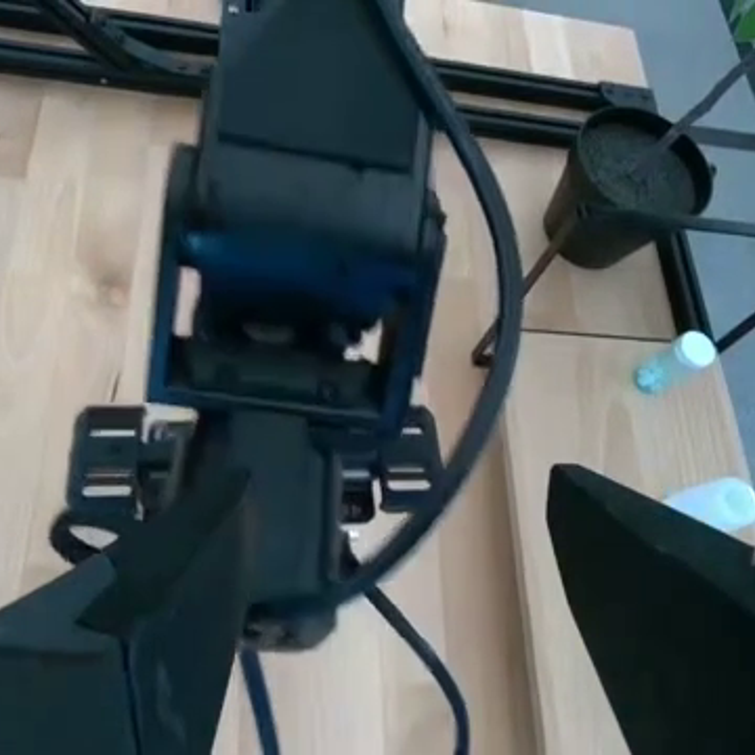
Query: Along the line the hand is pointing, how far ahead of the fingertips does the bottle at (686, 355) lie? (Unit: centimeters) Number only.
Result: 36.1
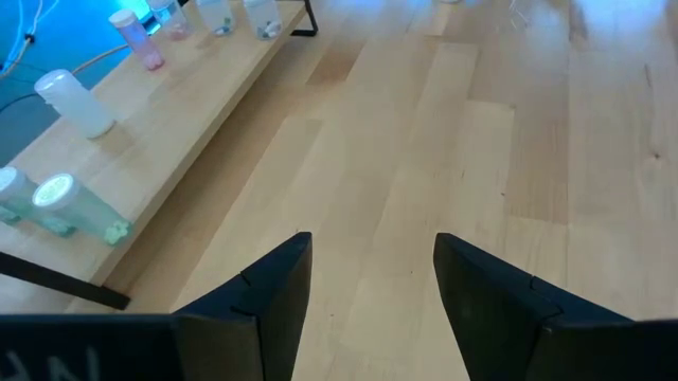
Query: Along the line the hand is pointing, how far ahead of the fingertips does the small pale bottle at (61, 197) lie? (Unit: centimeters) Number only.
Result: 10.9
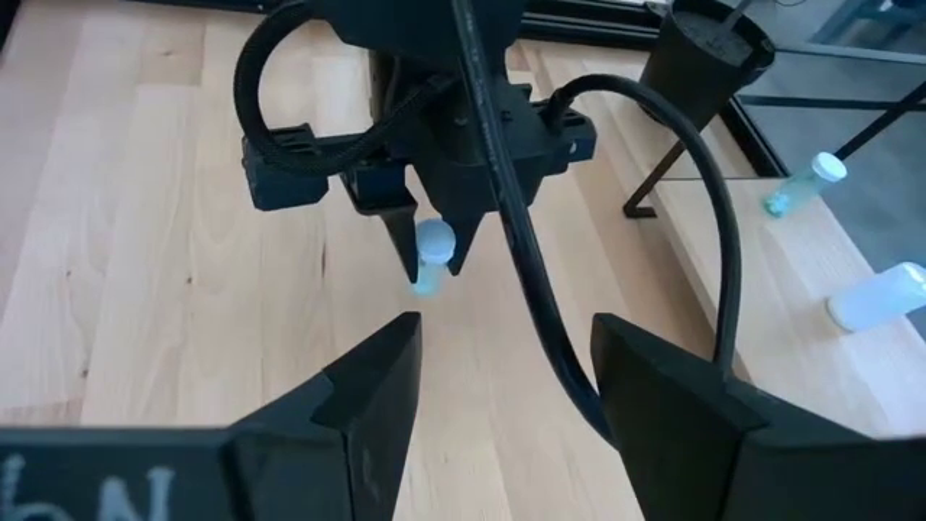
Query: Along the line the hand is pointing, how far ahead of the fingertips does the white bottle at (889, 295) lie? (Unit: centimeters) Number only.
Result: 22.2
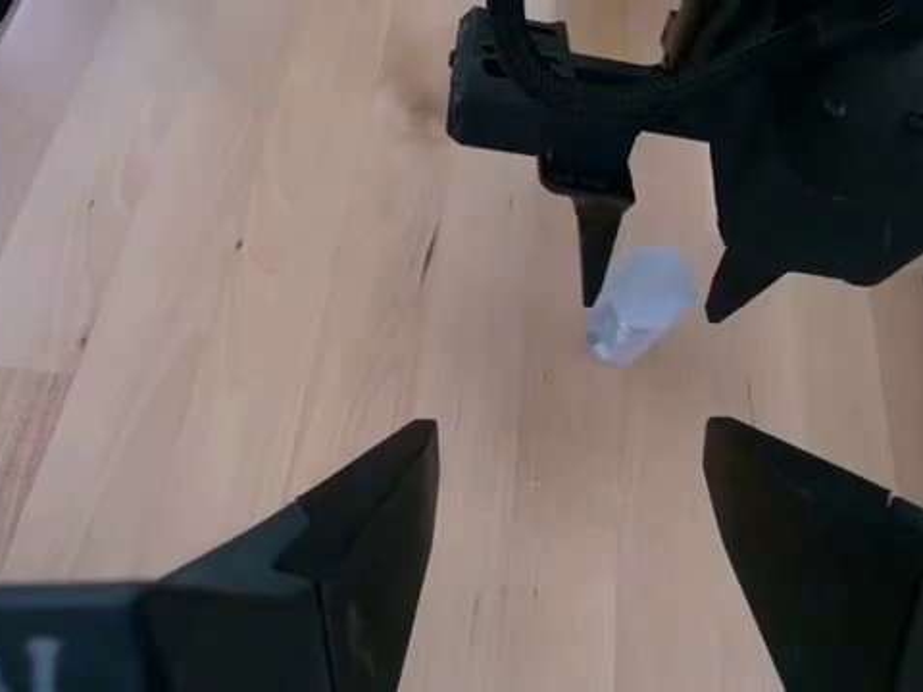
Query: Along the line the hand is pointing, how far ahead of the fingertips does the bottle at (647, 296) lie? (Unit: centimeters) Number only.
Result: 14.5
